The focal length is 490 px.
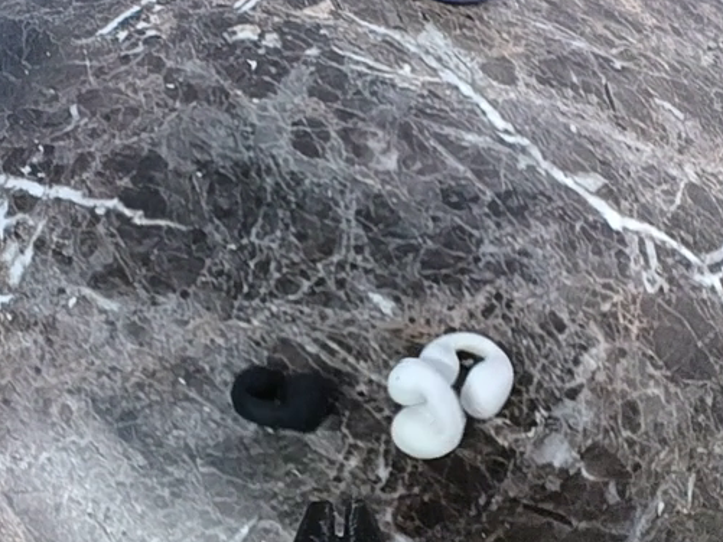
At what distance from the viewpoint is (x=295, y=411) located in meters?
0.129

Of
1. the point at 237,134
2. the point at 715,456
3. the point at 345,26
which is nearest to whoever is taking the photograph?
the point at 715,456

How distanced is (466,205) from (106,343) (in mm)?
127

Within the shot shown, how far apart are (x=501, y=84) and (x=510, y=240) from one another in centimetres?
7.0

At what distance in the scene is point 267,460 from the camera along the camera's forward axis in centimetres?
13.1

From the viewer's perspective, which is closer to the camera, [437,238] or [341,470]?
[341,470]

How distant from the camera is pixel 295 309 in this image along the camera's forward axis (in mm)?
149

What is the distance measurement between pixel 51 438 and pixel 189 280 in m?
0.071

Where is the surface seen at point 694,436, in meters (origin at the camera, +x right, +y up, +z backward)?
(0.110, -0.054, -0.132)

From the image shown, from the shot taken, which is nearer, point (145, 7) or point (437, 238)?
point (437, 238)

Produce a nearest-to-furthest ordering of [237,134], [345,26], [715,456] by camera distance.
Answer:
[715,456]
[237,134]
[345,26]

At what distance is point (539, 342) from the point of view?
5.70 inches

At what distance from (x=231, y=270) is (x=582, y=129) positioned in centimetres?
14.2

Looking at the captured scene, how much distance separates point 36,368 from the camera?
0.458 ft

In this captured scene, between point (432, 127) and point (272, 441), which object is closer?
point (272, 441)

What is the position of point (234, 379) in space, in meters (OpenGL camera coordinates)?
(-0.037, -0.032, -0.140)

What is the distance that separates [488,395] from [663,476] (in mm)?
68

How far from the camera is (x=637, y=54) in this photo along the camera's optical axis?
196mm

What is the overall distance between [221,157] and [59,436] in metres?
0.111

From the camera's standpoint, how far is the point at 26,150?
17.5cm

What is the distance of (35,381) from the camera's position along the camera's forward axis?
138 millimetres

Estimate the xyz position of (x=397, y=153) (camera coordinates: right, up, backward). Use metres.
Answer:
(0.013, 0.041, -0.171)

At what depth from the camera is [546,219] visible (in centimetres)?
16.1
